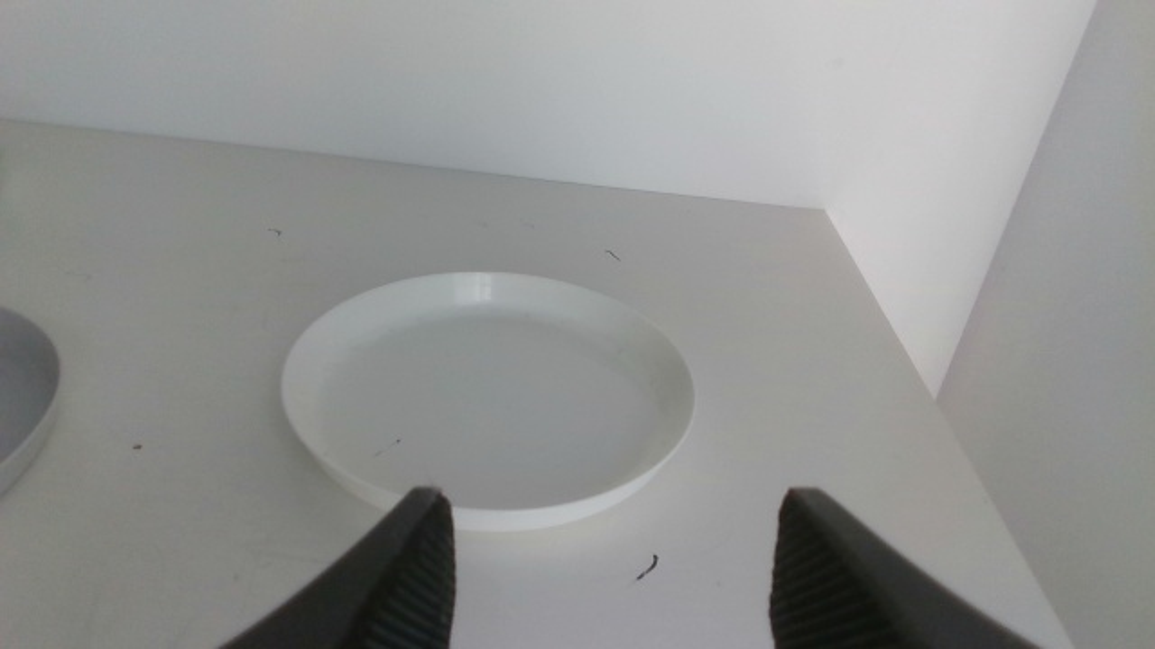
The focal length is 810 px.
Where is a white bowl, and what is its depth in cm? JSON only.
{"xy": [488, 388], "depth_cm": 39.3}
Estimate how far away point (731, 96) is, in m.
0.596
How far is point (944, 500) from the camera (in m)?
0.361
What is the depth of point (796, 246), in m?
0.581
